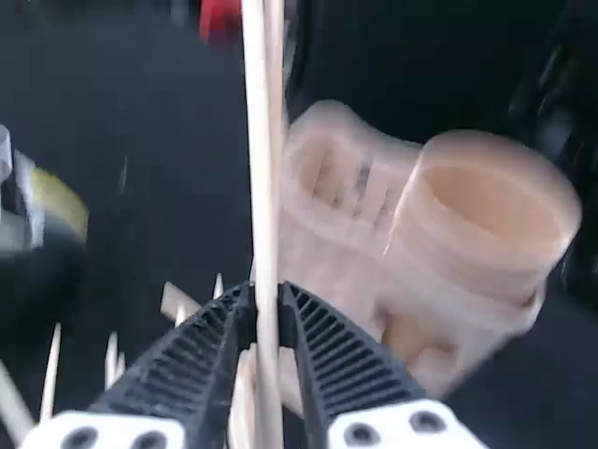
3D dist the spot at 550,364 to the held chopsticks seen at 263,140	0.353 meters
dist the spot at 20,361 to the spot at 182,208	0.171 meters
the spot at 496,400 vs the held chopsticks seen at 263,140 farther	the spot at 496,400
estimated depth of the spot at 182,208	0.392 meters
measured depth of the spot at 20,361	0.285 meters
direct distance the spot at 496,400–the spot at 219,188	0.304 meters
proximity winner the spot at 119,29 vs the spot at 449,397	the spot at 449,397
